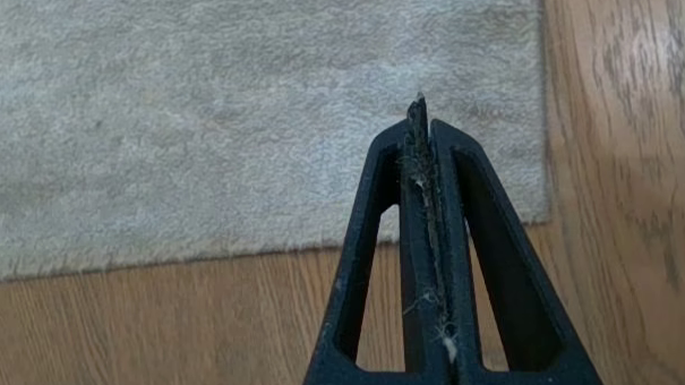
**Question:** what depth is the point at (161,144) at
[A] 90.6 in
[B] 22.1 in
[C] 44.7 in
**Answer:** [B] 22.1 in

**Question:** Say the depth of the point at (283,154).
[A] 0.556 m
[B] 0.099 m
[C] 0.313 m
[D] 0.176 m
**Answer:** [A] 0.556 m

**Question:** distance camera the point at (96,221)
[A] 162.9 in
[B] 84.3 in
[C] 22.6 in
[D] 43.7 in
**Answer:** [C] 22.6 in

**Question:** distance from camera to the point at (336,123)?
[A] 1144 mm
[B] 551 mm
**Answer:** [B] 551 mm

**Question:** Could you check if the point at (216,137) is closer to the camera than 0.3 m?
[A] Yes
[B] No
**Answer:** [B] No

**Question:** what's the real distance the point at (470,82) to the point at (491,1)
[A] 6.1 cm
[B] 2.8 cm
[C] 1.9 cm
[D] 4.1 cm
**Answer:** [A] 6.1 cm

